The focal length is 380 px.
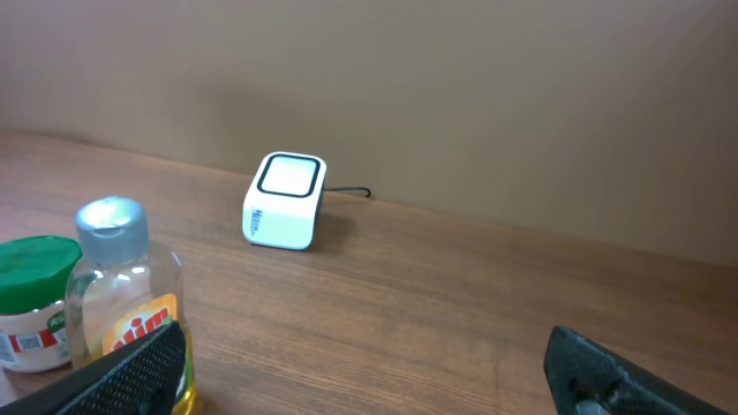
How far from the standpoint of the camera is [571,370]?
8.3 centimetres

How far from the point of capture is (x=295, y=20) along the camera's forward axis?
1.820 feet

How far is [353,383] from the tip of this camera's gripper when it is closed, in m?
0.238

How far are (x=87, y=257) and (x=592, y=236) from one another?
25.55 inches

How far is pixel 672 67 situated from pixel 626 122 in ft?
0.266

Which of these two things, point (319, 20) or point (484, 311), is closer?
point (484, 311)

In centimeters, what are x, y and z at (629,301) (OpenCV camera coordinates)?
(32.6, 11.8, 45.8)

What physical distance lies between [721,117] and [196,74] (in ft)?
2.533

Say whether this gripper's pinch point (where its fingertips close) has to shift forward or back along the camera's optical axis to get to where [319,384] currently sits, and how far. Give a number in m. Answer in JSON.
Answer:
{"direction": "forward", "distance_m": 0.206}

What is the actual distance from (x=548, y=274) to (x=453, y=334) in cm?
19.9

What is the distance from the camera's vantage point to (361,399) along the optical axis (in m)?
0.293

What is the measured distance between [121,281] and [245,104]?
0.485m

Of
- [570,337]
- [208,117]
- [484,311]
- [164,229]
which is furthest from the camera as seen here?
[208,117]

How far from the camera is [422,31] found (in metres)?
0.524

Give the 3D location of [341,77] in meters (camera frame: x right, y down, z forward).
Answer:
(-0.036, -0.198, 0.575)

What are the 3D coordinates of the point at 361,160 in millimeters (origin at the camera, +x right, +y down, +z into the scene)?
(-6, -76, 625)

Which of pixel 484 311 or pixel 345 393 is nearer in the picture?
pixel 345 393

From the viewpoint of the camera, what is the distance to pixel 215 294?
1.248 ft

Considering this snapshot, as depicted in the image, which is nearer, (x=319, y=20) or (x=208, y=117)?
(x=319, y=20)

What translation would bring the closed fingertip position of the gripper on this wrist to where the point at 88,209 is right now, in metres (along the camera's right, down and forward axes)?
(-0.139, -0.033, 0.091)

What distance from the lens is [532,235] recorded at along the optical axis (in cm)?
58.7

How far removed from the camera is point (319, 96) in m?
0.594

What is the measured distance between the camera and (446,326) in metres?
0.379

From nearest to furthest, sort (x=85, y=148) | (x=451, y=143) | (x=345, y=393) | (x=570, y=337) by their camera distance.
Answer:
(x=570, y=337), (x=345, y=393), (x=451, y=143), (x=85, y=148)

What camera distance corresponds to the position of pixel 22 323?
0.829 ft

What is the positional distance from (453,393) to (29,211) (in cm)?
55.8

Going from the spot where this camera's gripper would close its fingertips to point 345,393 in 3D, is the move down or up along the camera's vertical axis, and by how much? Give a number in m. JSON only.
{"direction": "down", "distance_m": 0.114}
